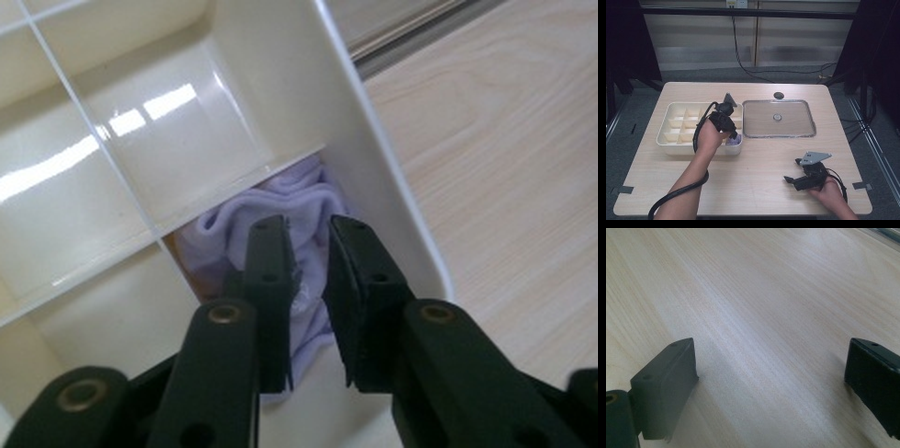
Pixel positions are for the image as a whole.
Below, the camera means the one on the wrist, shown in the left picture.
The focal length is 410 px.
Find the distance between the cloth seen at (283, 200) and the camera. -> 10.5 cm.
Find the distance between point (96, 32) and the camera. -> 11.9 cm.
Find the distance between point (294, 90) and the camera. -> 12.6 cm.
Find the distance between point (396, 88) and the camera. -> 19.0 cm.
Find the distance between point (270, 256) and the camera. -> 8.2 cm.
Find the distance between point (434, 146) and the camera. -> 19.9 cm.
